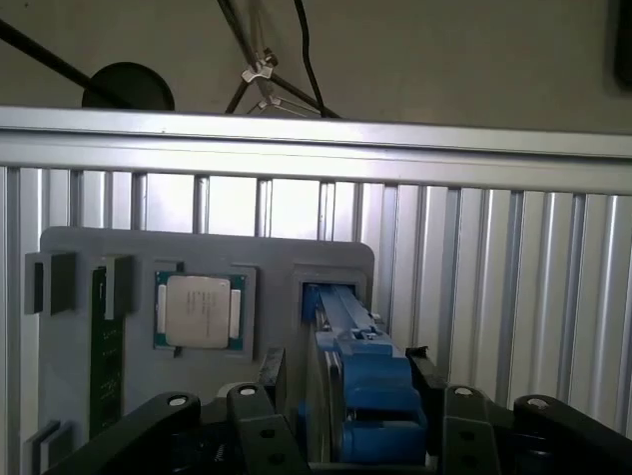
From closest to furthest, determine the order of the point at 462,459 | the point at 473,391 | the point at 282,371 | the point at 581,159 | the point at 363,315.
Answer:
the point at 462,459 < the point at 473,391 < the point at 282,371 < the point at 363,315 < the point at 581,159

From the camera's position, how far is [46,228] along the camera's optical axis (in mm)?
248

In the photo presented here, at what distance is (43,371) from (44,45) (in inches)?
45.51

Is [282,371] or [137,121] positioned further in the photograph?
[137,121]

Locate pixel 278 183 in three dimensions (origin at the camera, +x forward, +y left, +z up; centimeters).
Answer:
(24.9, 2.4, 3.4)

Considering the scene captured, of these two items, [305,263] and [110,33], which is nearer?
[305,263]

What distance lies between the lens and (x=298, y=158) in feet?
0.818

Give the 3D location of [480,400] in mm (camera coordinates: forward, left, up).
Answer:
(106, -45, -44)

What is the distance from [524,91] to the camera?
1.052m

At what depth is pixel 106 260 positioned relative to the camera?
222mm

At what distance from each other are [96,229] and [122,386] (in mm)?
99

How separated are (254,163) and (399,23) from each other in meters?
0.988

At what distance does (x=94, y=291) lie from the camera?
0.215 meters

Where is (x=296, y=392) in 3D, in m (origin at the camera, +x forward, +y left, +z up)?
(0.242, 0.012, -0.096)

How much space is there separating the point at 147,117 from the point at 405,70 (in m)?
0.944

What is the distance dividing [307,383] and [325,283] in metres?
0.063

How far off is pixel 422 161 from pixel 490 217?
5.6cm

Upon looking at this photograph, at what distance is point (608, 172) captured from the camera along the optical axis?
9.97 inches

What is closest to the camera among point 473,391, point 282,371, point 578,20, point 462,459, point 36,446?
point 462,459

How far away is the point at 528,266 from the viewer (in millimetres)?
252

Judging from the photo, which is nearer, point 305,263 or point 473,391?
point 473,391

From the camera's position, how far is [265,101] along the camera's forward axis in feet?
2.830

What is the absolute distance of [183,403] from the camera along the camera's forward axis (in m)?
0.103
